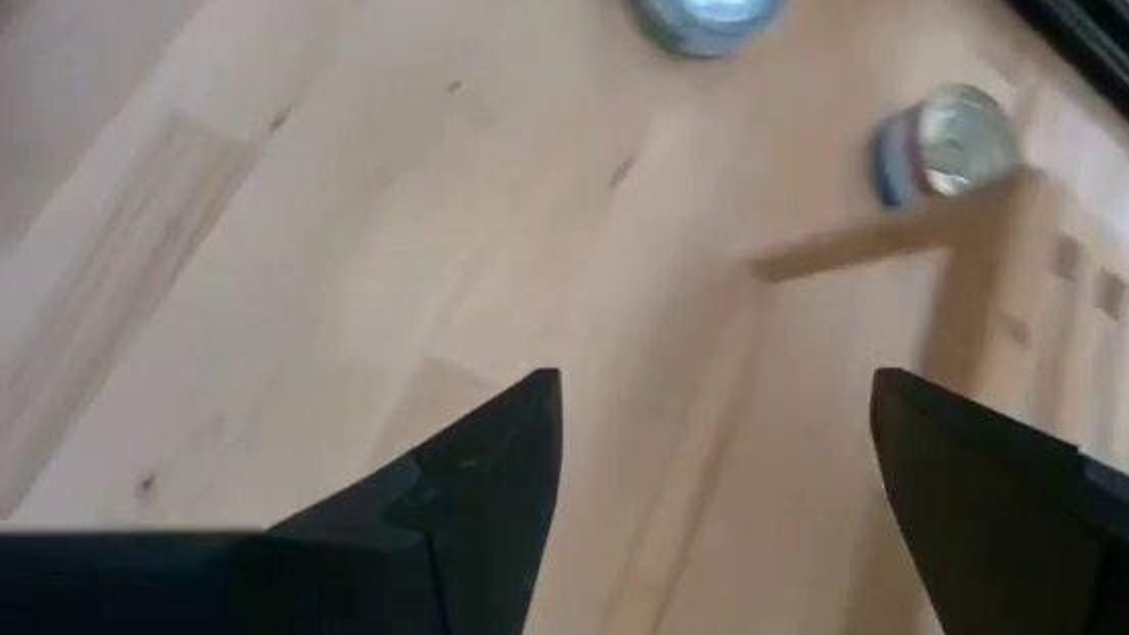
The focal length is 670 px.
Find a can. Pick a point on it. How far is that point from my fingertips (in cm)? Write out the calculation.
Where the fingertips would meet: at (716, 411), depth ≈ 10.9 cm
Can: at (946, 148), depth ≈ 37.5 cm
Forward = object depth - fingertip depth = 37.5 - 10.9 = 26.6 cm
Right of the fingertips ≈ 15.6 cm
Down from the fingertips ≈ -10.3 cm
Total distance = √(forward² + right² + down²) = √(26.6² + 15.6² + (-10.3)²) = 32.5 cm
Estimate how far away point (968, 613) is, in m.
0.080
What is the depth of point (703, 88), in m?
0.361
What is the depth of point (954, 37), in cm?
45.6
